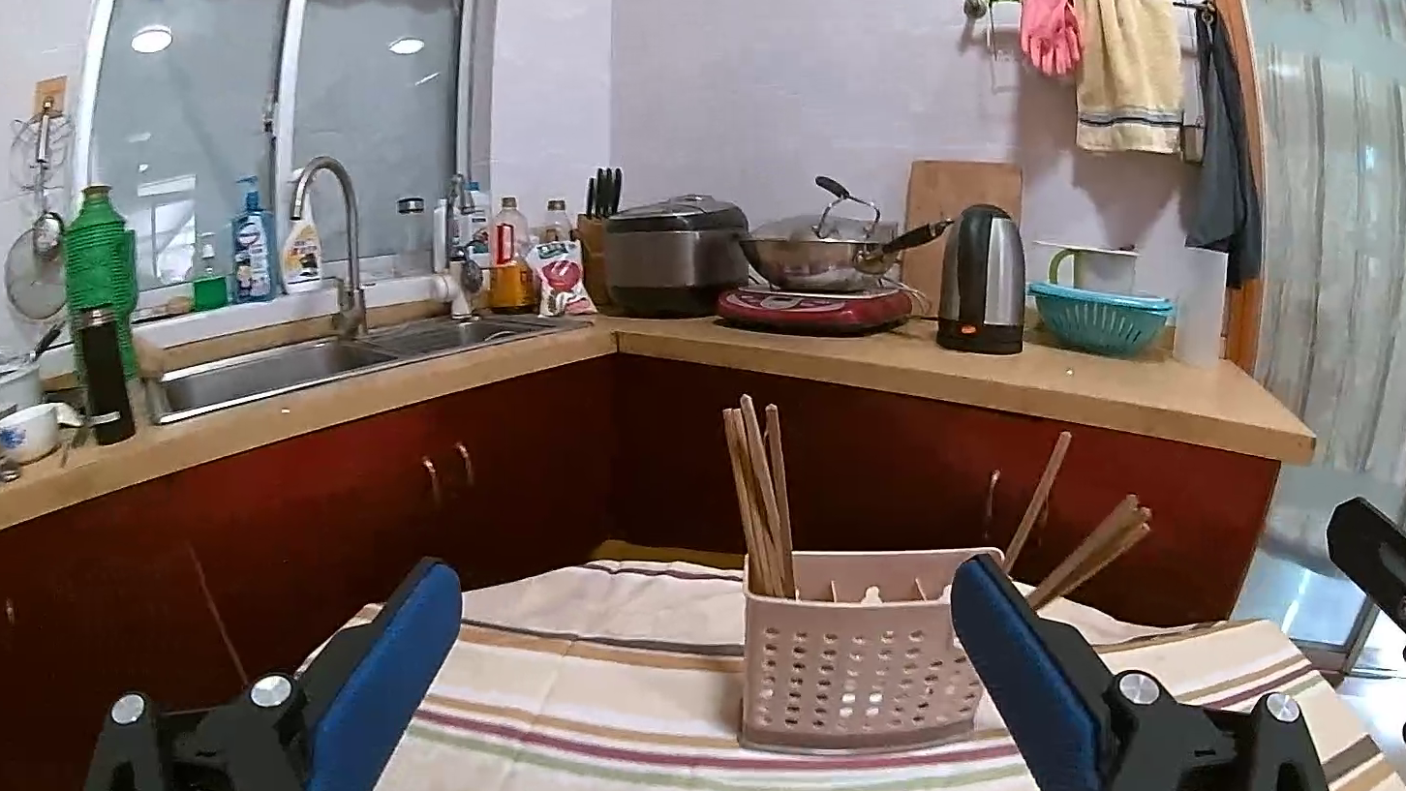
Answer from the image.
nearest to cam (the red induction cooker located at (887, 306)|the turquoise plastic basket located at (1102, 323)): the turquoise plastic basket
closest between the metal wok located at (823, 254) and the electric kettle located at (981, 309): the electric kettle
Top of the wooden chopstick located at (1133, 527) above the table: 218 millimeters
